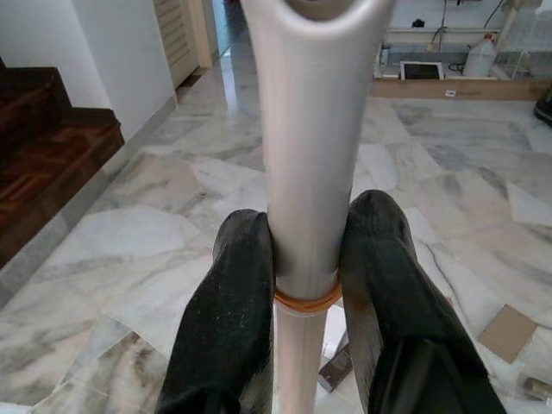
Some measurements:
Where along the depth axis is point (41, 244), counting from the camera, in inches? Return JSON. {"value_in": 43.8}
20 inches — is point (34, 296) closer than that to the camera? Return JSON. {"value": false}
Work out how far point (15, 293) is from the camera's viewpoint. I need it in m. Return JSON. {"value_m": 1.024}
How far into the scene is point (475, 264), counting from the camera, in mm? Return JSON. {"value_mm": 1038}
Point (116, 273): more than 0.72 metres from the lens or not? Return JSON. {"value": true}
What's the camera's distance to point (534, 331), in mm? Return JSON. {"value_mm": 847}
